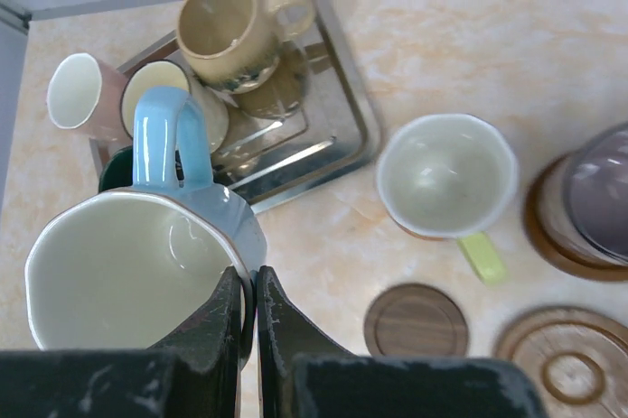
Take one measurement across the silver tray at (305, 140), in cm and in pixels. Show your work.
Actual size ≈ 15.4 cm
Opposite edges: (229, 131), (358, 76)
Size in pixels = √((358 - 229)² + (131 - 76)²) = 140 px
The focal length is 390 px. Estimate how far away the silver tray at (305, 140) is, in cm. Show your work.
Distance = focal length × actual size / size in pixels = 390 × 15.4 / 140 = 42.9 cm
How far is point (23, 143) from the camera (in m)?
0.603
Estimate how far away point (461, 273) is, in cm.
34.9
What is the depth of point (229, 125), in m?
0.455
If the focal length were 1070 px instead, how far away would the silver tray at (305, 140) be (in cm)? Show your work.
Distance = focal length × actual size / size in pixels = 1070 × 15.4 / 140 = 117.7 cm
